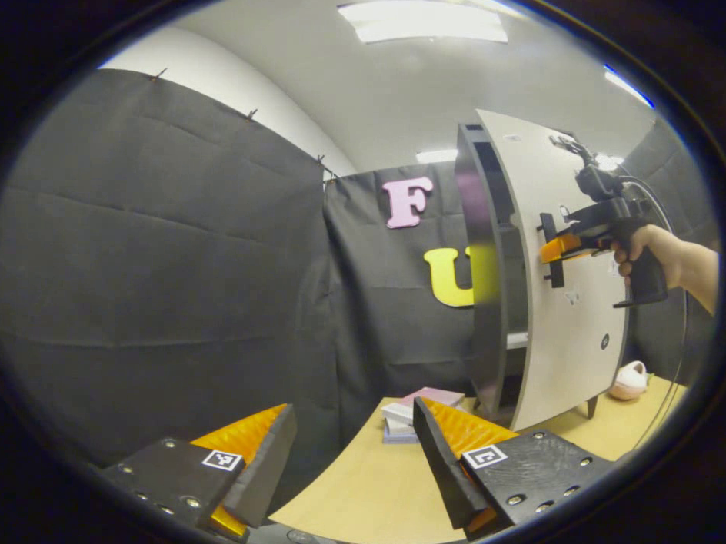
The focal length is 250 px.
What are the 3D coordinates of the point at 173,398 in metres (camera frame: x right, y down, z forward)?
(-0.487, 0.376, 0.412)

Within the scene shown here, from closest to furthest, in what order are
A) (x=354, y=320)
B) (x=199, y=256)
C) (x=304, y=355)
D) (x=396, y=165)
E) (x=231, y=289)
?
(x=199, y=256) → (x=231, y=289) → (x=304, y=355) → (x=354, y=320) → (x=396, y=165)

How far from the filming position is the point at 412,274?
44.65 inches

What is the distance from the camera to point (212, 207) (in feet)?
2.16

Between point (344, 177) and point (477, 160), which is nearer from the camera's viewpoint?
point (477, 160)

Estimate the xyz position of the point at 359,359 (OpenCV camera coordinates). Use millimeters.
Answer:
(-12, 471, 1091)

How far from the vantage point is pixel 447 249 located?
112.3 cm

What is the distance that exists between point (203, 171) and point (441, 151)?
10.140 feet

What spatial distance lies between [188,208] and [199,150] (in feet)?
0.84

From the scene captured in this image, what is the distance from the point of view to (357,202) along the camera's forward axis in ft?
4.49

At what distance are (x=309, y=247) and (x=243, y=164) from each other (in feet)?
1.76

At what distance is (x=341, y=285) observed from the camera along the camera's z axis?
3.953ft

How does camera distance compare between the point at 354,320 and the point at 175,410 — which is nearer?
the point at 175,410

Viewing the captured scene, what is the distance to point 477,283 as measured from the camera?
673 millimetres

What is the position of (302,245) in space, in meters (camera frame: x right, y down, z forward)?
(-0.279, -0.141, 1.108)

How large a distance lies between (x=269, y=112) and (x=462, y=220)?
169.7 cm

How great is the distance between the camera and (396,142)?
105.92 inches

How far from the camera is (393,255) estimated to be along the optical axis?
47.05 inches

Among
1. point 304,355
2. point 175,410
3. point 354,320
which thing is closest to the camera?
point 175,410

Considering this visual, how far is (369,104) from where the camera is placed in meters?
1.97

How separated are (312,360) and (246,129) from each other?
120.4cm

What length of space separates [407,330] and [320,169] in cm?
117.3

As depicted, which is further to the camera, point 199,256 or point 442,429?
point 199,256
